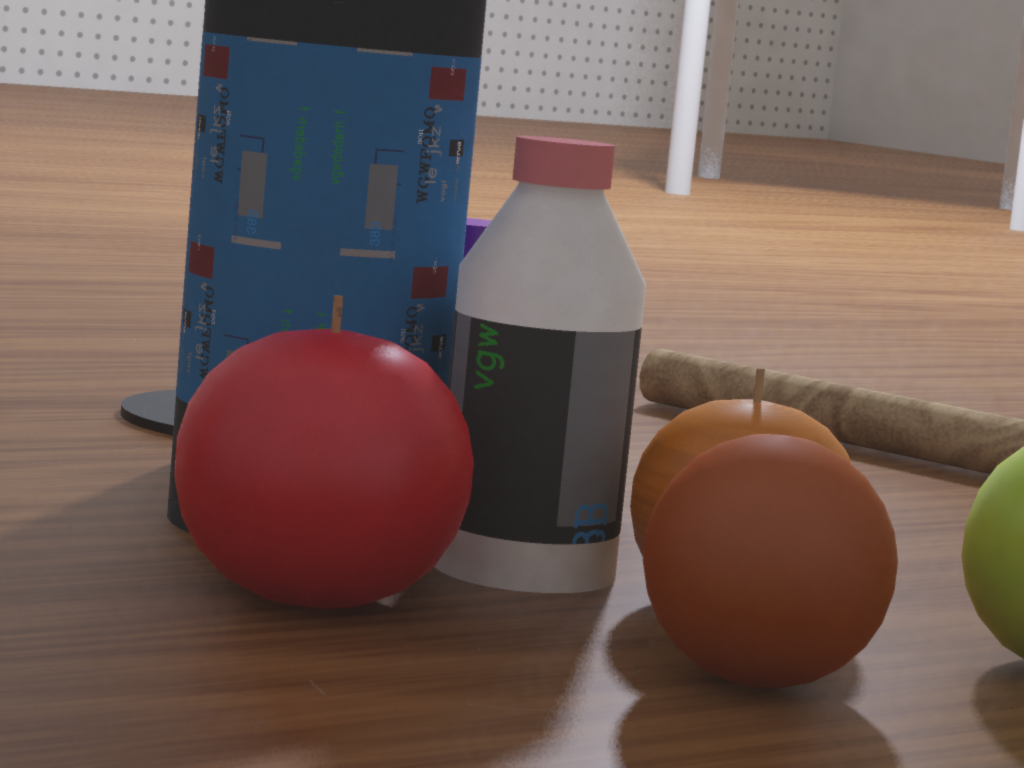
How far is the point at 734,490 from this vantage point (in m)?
0.59

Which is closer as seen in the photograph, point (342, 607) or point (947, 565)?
point (342, 607)

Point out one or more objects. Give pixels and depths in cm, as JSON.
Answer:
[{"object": "bottle", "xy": [547, 376], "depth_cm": 68.3}]

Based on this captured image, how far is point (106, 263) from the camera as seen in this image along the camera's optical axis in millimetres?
1417

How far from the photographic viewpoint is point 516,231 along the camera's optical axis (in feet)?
2.26

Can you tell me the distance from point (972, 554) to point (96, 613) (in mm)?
242

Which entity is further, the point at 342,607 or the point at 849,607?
the point at 342,607

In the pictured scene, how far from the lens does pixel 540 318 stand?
0.68m

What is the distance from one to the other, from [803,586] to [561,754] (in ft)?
0.27

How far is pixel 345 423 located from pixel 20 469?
0.22 metres

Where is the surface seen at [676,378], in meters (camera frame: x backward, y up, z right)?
(-1.053, 0.002, 0.075)

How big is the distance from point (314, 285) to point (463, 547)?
0.09 meters

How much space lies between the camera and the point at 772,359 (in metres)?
1.27

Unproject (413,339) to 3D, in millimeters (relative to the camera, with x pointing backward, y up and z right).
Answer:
(-716, 14, -30)

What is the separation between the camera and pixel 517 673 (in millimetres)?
605

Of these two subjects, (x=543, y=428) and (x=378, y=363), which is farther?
(x=543, y=428)

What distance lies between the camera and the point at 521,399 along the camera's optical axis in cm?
68.5

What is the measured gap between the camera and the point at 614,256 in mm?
691
